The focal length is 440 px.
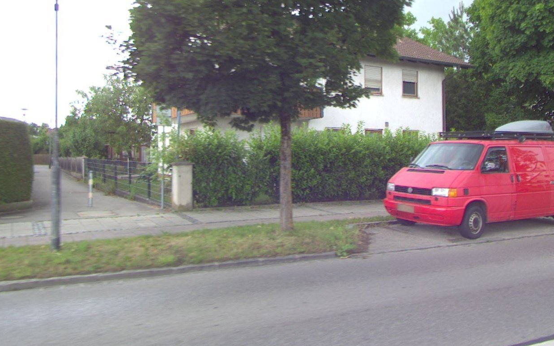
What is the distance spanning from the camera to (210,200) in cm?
1117

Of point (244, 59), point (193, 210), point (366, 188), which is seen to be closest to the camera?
point (244, 59)

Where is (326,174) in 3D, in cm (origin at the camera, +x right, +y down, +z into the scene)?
(146, 3, 1324)

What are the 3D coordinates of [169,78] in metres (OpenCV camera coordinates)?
(-1.66, -1.41, 6.65)

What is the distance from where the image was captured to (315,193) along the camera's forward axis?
1314 centimetres

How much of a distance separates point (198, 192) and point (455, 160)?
6.19m

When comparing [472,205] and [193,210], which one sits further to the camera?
[193,210]

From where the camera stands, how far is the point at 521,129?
10.2 m

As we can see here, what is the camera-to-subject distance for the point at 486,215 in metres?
9.09

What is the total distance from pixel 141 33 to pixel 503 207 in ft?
25.3

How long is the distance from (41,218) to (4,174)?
2852 mm

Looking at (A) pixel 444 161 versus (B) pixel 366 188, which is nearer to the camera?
(A) pixel 444 161

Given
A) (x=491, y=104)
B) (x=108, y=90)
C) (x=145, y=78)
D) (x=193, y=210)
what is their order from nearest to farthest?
(x=145, y=78) < (x=193, y=210) < (x=491, y=104) < (x=108, y=90)

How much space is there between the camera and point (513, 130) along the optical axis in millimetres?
10003

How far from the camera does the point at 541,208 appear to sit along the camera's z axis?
996 centimetres

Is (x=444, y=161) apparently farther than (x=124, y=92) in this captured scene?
No

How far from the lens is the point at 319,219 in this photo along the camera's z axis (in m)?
9.21

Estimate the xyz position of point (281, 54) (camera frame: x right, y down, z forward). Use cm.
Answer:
(6, -174, 662)

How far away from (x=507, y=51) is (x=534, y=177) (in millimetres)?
13462

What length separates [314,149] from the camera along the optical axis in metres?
12.8

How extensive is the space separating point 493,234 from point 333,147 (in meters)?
5.82

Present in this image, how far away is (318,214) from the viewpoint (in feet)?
33.8

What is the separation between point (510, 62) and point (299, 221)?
17025 mm
